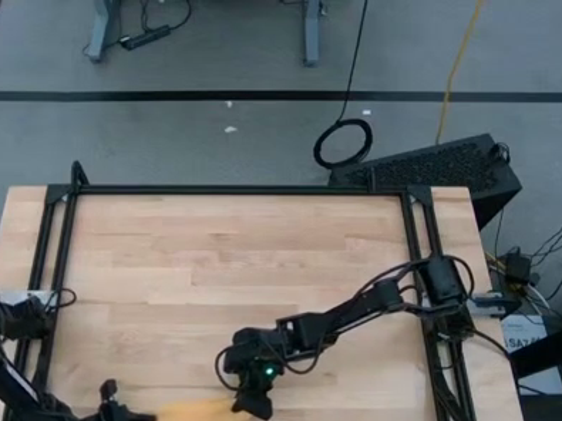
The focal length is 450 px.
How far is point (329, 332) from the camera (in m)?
0.787
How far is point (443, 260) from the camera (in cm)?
69.6
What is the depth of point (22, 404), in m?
0.723
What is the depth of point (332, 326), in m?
0.782
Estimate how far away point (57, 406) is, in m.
0.790
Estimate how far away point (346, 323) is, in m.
0.757
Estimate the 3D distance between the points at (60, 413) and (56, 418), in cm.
2.4
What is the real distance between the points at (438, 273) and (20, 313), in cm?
75.6
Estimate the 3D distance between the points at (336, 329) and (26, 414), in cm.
53.3
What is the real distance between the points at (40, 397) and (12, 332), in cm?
18.5
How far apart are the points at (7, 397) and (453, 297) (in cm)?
69.9
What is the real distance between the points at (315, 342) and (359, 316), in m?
0.104
